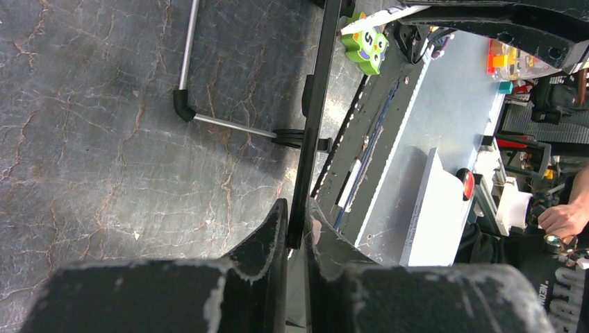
Query: Which object has the greater depth, the point at (228, 128) or the point at (101, 26)?
Result: The point at (228, 128)
Query: If I'm looking through this camera, how far away is the point at (98, 252)? Roughly is fine.
Result: ~211 mm
Query: the point at (405, 17) further from lens than the point at (347, 139)
Reply YES or NO.
Result: NO
Query: What's the z-distance of the point at (120, 255) from the camera? Roughly is fine.
Result: ~221 mm
Query: Estimate depth: the point at (258, 216). Roughly is fine.
Result: ~307 mm
